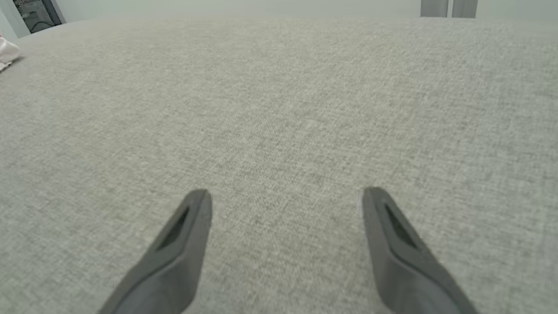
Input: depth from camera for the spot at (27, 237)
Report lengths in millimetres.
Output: About 140 mm.
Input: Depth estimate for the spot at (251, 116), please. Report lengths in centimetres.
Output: Roughly 17.6 cm.
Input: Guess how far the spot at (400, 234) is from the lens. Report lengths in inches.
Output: 3.6 in from the camera.
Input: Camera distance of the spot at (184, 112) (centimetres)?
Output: About 19.3 cm.
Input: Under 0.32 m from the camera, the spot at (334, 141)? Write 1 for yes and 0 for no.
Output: 1
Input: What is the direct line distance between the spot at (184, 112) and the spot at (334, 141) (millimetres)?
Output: It's about 83 mm.
